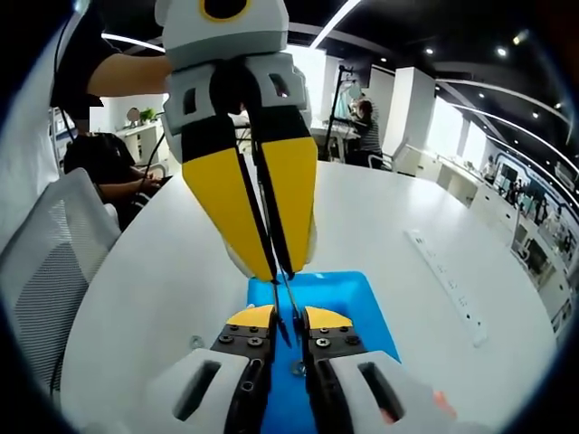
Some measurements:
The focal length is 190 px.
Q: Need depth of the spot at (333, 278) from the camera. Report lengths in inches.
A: 7.4 inches
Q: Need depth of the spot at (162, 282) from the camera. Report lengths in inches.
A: 7.9 inches
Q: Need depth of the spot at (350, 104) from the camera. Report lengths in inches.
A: 62.4 inches
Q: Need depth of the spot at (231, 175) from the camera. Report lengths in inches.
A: 2.4 inches
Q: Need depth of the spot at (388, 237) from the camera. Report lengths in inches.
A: 13.5 inches
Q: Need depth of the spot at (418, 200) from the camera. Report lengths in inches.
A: 21.4 inches
